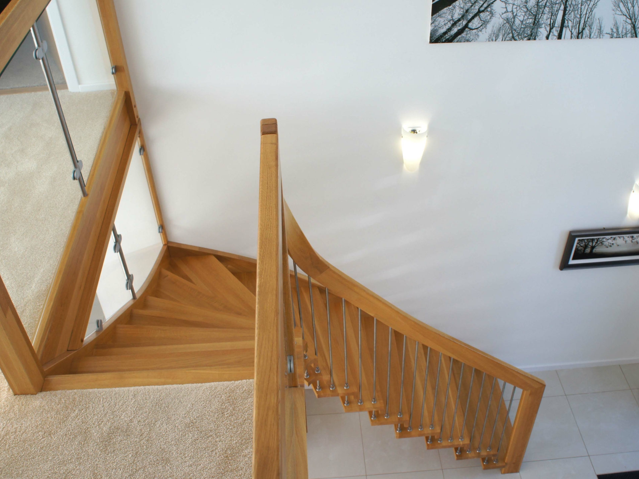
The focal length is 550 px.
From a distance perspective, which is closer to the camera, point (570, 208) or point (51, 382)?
point (51, 382)

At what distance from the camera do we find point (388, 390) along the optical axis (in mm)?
3636

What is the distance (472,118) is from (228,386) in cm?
265

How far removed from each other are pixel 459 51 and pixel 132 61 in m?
2.10

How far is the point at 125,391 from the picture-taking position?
203 centimetres

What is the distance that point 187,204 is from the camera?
162 inches

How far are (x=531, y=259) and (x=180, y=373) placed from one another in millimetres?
3435

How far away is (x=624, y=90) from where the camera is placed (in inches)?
148

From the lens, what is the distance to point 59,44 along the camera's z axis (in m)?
2.62

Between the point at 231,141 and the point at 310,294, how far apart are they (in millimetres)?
1448

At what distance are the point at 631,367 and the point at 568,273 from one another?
4.82 feet

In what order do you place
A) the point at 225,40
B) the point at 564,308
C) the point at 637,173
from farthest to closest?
the point at 564,308 > the point at 637,173 > the point at 225,40

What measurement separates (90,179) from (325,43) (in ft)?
5.44

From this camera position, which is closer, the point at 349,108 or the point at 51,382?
the point at 51,382

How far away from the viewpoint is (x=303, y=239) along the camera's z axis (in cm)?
284

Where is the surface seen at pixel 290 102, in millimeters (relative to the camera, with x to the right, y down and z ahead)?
(-196, -914, 3643)

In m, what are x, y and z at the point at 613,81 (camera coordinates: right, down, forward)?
(2.00, -1.08, 3.73)

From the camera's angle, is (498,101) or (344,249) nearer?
(498,101)

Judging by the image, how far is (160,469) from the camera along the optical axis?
1.80m

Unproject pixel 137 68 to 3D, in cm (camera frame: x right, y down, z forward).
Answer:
(-116, -109, 348)

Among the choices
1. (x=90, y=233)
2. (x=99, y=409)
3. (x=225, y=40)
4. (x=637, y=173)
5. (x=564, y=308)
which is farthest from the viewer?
(x=564, y=308)

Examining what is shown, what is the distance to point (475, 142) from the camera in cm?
392

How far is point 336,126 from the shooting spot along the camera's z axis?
377 centimetres
